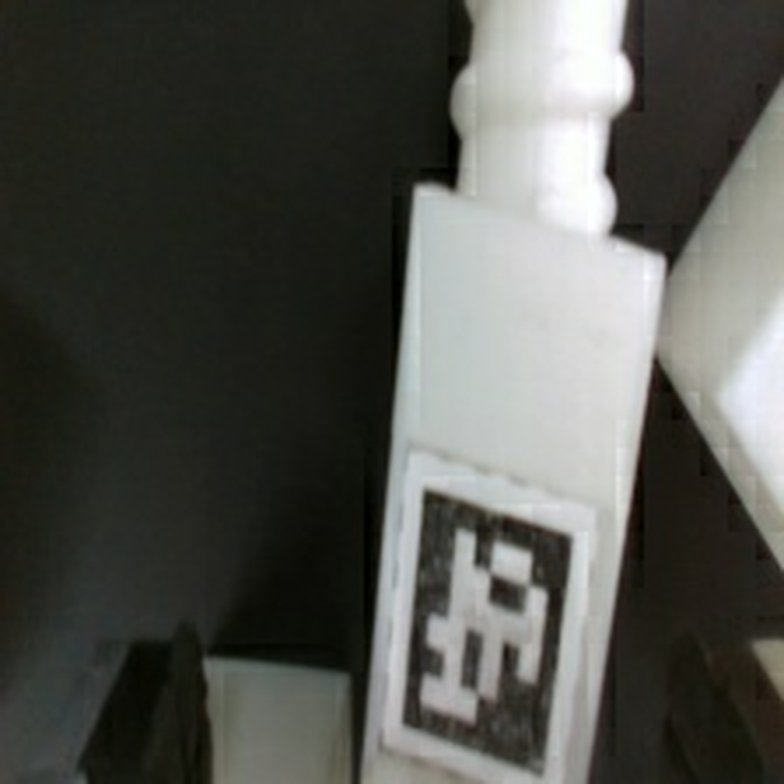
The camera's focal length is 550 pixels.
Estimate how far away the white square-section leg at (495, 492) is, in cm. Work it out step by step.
Actual span ~ 3.0 cm
Edges: (390, 483), (627, 504)
Span in the image = sqrt((627 - 390)**2 + (504 - 483)**2) = 238 px
Distance = focal length * actual span / span in the image = 550 * 3.0 / 238 = 6.9 cm
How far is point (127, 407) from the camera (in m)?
0.109
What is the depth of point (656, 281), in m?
0.066
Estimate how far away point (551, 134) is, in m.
0.071
